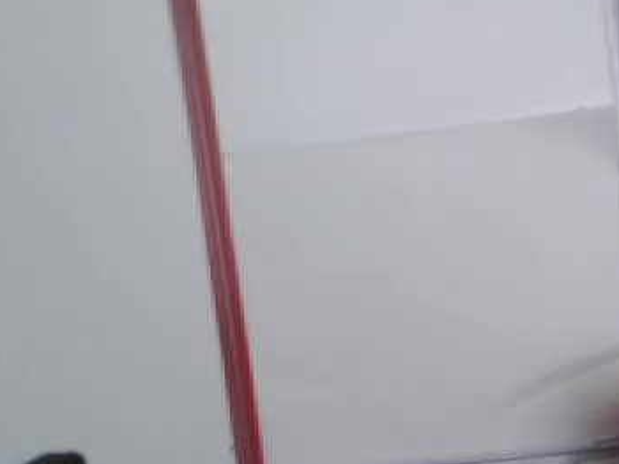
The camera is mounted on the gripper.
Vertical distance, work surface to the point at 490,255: 0.000 meters.
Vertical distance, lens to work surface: 0.333 meters.
